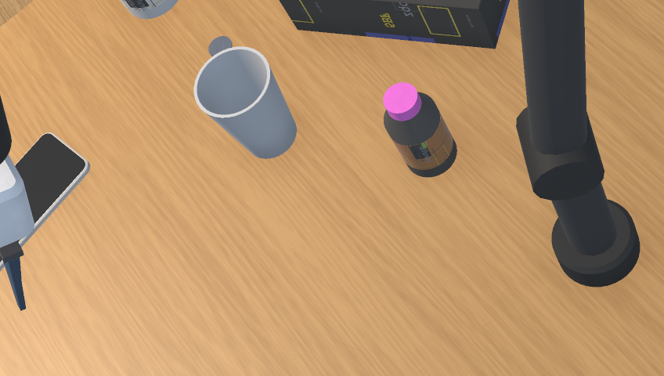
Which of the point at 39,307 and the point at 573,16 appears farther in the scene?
the point at 39,307

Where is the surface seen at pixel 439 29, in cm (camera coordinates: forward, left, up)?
(127.3, -9.9, 14.6)

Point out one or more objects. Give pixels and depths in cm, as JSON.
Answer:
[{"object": "cup", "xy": [237, 91], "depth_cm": 128.8}]

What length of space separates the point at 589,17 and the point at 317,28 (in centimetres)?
26.2

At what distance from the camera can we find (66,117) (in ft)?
4.610

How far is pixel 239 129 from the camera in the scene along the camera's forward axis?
123.9 centimetres

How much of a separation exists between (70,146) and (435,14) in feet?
1.303

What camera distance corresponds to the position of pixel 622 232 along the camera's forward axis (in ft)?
3.657

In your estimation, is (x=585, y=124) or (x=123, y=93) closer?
(x=585, y=124)

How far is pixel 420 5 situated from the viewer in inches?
48.98

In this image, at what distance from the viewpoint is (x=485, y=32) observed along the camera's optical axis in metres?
1.252

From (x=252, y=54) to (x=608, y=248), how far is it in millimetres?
363

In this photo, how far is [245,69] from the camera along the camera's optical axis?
1.268 metres

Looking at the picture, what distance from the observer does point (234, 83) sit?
128.0cm

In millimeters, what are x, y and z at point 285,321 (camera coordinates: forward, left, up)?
(1218, 41, -117)

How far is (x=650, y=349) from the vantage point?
110.0 cm

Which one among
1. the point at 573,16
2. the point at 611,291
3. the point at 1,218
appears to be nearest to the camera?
the point at 573,16

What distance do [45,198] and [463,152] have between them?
0.418 m
